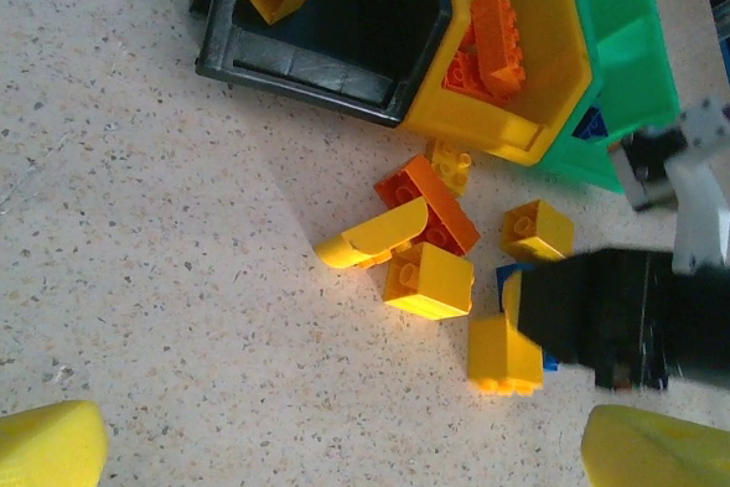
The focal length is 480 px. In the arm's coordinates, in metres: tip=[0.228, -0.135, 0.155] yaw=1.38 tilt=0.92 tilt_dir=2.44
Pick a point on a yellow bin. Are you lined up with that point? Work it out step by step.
Yellow bin: pixel (518, 133)
Where the gripper would land if it went straight down: (167, 410)
Gap right in the picture: about 0.199 m
Gap up in the picture: about 0.175 m
Picture right, in the arm's axes = (cos(yaw), sin(yaw)) = (cos(1.38), sin(1.38)) = (0.190, 0.982)
Picture up, in the arm's axes = (-sin(yaw), cos(yaw)) = (-0.982, 0.190)
Move = gap right * picture right + gap up * picture up = 0.199 * (0.190, 0.982) + 0.175 * (-0.982, 0.190) = (-0.134, 0.229) m
Target = tip + move = (0.228, -0.135) + (-0.134, 0.229) = (0.094, 0.094) m
Distance to move = sqrt((-0.134)^2 + 0.229^2) = 0.265 m
Lined up (within 0.02 m)? 0.265 >= 0.02, so no
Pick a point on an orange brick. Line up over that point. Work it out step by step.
Orange brick: pixel (502, 72)
Where the gripper would land if it went straight down: (167, 410)
Gap right in the picture: about 0.182 m
Gap up in the picture: about 0.212 m
Picture right, in the arm's axes = (cos(yaw), sin(yaw)) = (cos(1.38), sin(1.38)) = (0.190, 0.982)
Picture up, in the arm's axes = (-sin(yaw), cos(yaw)) = (-0.982, 0.190)
Move = gap right * picture right + gap up * picture up = 0.182 * (0.190, 0.982) + 0.212 * (-0.982, 0.190) = (-0.174, 0.219) m
Target = tip + move = (0.228, -0.135) + (-0.174, 0.219) = (0.054, 0.084) m
Distance to move = sqrt((-0.174)^2 + 0.219^2) = 0.280 m
Lined up to begin with (within 0.02 m)? 0.280 >= 0.02, so no
